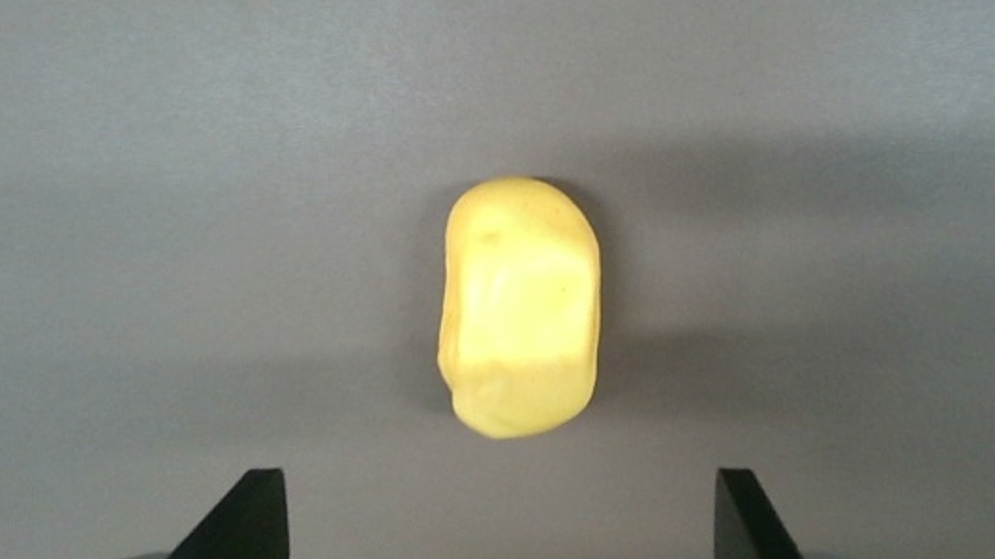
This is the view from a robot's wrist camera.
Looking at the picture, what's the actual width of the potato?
5.1 centimeters
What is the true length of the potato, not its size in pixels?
8.5 centimeters
